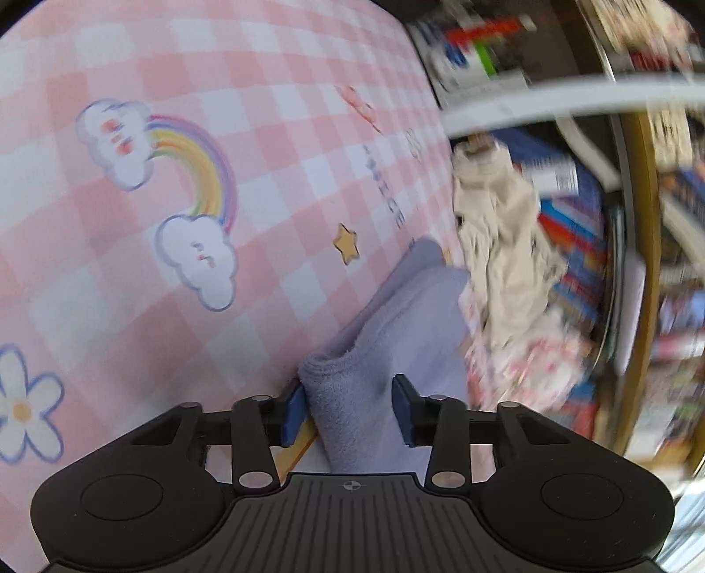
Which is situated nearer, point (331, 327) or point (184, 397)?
point (184, 397)

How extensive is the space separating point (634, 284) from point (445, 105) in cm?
43.2

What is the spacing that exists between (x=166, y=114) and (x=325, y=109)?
12.2 centimetres

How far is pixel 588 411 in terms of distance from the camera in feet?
2.04

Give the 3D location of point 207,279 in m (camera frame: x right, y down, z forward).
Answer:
(-0.060, -0.010, 0.126)

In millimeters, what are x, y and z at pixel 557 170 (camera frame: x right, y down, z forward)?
(305, -201, 393)

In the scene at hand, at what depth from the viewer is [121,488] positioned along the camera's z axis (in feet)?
0.16

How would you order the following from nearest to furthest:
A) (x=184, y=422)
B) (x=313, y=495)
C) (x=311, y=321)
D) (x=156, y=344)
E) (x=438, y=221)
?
(x=313, y=495)
(x=184, y=422)
(x=156, y=344)
(x=311, y=321)
(x=438, y=221)

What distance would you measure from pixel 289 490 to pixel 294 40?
24.9 centimetres

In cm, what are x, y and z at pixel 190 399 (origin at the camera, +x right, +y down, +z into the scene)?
(-6.4, 3.7, 11.5)

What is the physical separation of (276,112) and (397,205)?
14.1 cm

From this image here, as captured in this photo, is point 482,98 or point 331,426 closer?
point 331,426

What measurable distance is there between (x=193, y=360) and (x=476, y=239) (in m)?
0.40

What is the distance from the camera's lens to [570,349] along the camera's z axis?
47.2 centimetres

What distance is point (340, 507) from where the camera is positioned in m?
0.05

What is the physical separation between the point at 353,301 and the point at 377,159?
4.93 inches

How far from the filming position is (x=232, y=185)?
138 millimetres

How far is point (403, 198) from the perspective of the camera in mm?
285

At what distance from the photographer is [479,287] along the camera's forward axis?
46.0 cm

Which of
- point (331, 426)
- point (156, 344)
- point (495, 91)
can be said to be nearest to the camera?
point (156, 344)

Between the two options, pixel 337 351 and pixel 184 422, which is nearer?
pixel 184 422

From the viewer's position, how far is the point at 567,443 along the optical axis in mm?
68

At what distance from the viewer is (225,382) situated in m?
0.13
